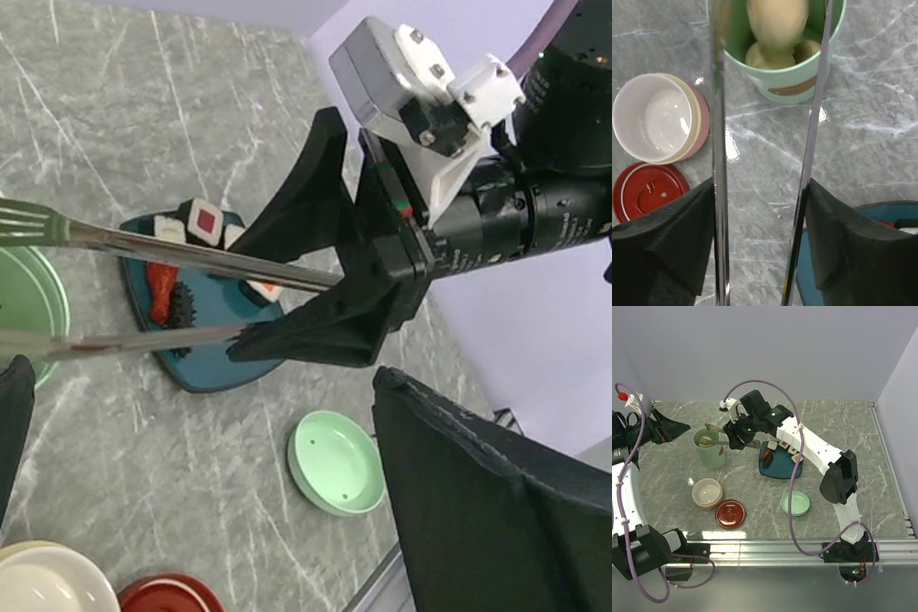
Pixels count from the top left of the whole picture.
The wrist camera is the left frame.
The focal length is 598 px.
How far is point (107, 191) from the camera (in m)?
0.585
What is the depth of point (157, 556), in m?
0.475
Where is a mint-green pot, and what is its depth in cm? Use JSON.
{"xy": [37, 291], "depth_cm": 34.3}
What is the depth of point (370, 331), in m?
0.306
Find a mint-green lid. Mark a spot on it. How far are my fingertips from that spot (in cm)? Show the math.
Where the fingertips would meet: pixel (201, 378), depth ≈ 14.9 cm
Mint-green lid: pixel (338, 459), depth ≈ 63.6 cm
Ahead = object depth − fingertip depth = 63.6 − 14.9 = 48.7 cm
Right of the fingertips ≈ 12.7 cm
Down from the fingertips ≈ 14.5 cm
Straight-line distance = √(ahead² + right² + down²) = √(48.7² + 12.7² + 14.5²) = 52.4 cm
